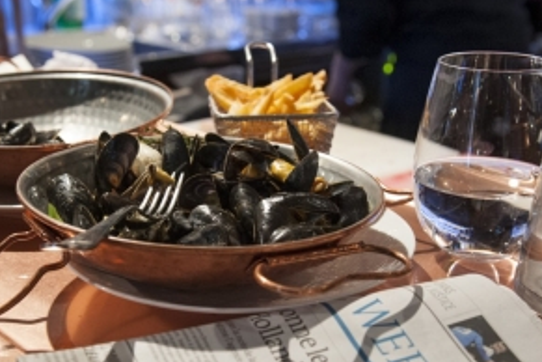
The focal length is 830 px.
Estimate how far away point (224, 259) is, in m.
0.729
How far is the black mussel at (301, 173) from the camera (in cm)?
75.8
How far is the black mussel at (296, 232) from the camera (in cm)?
66.3
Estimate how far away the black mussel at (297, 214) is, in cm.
69.8
